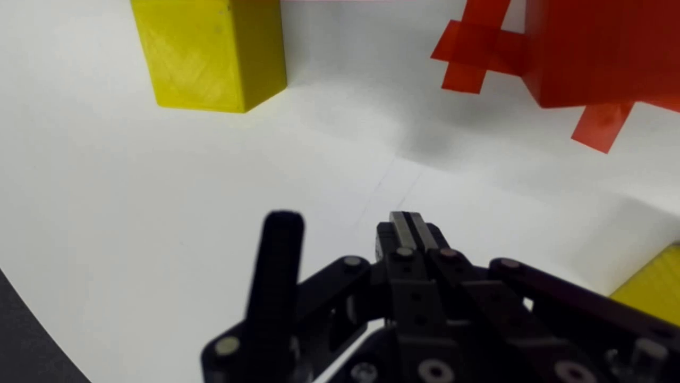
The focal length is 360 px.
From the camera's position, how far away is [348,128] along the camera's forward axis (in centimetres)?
21.0

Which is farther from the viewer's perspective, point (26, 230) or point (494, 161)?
point (26, 230)

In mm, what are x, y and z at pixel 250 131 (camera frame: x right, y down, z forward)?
(-53, -37, 229)

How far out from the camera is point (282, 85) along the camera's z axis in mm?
201

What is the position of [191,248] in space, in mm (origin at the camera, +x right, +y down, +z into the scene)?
(-117, 47, 297)

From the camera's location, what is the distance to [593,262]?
0.206 meters

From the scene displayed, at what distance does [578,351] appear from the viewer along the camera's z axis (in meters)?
0.074

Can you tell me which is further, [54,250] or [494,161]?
[54,250]

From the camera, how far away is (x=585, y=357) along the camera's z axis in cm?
7.2

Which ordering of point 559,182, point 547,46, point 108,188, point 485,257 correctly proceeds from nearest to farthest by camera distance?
point 547,46
point 559,182
point 485,257
point 108,188

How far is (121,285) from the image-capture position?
0.349 meters

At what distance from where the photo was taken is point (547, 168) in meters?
0.189

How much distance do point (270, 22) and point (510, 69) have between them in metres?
0.118

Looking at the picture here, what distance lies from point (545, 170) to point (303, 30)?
14.6 cm

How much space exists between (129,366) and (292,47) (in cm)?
41.9

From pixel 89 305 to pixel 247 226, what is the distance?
0.245 m

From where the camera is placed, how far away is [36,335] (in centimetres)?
212.3

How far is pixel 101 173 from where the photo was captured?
28.5cm

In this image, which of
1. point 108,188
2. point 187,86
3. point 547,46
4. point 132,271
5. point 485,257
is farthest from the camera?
point 132,271

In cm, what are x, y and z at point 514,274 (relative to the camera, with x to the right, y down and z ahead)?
(5.6, 2.6, 11.4)

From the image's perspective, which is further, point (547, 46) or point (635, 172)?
point (635, 172)

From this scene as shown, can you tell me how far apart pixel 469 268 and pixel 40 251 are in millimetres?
418

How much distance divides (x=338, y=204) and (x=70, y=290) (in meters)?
0.328
